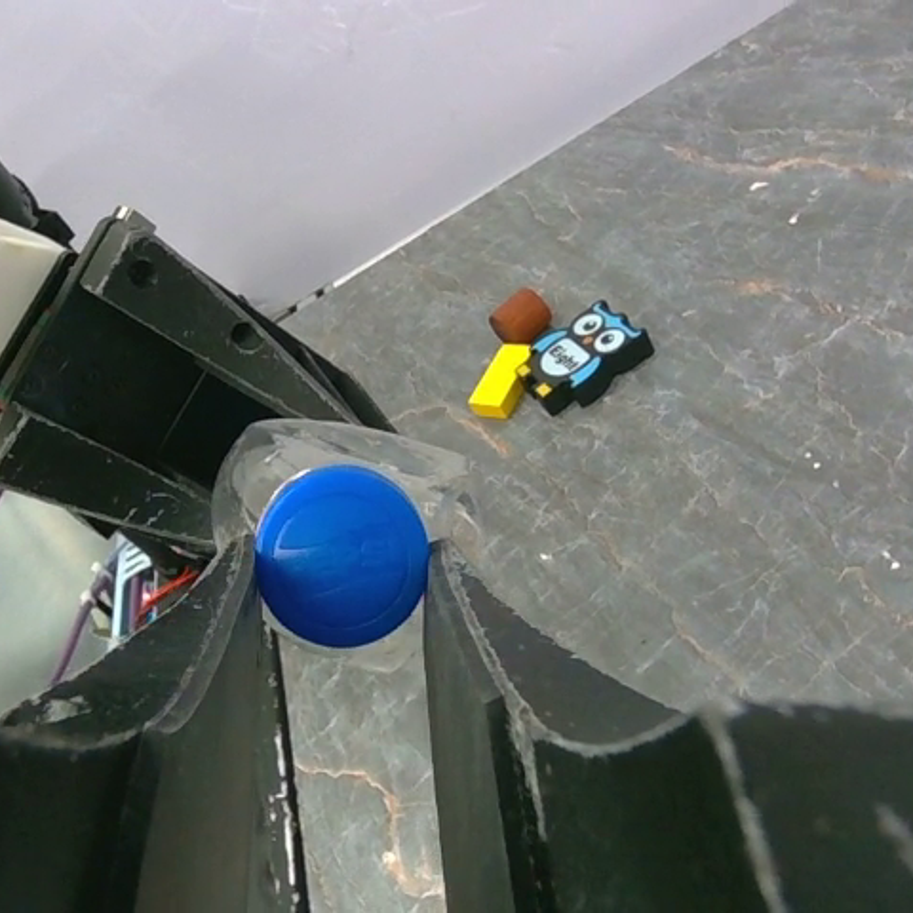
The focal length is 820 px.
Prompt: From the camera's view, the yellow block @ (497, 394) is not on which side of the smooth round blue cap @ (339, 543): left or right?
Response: Left

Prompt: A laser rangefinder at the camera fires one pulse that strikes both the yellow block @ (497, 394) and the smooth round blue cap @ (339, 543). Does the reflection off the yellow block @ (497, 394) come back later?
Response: Yes

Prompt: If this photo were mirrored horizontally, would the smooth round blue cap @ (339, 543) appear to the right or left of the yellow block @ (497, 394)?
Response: Right

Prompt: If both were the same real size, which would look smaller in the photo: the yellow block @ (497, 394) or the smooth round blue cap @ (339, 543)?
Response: The yellow block

